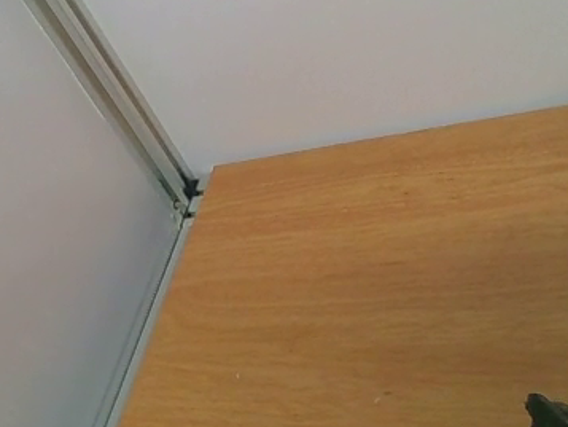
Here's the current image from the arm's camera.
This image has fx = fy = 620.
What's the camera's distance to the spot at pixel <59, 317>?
Approximately 0.473 m.

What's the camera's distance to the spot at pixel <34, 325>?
Approximately 0.448 m.

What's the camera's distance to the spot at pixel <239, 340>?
Approximately 0.455 m.

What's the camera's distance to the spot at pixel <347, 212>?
Approximately 0.505 m.

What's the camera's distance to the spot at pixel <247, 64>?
Approximately 0.524 m.

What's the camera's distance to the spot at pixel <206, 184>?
Approximately 0.628 m.

